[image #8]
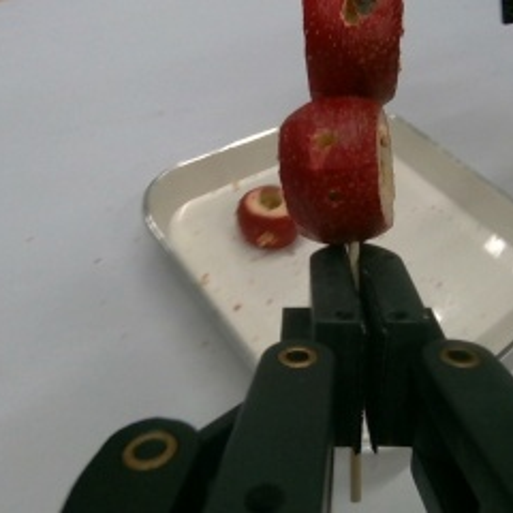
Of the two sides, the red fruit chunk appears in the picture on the right.
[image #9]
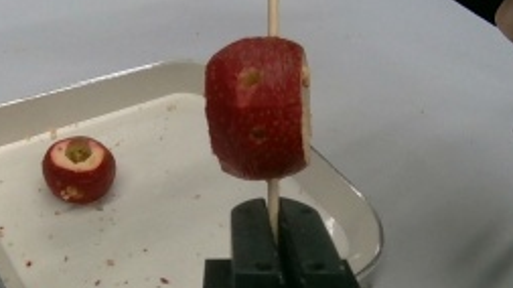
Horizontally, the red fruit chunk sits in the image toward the left.
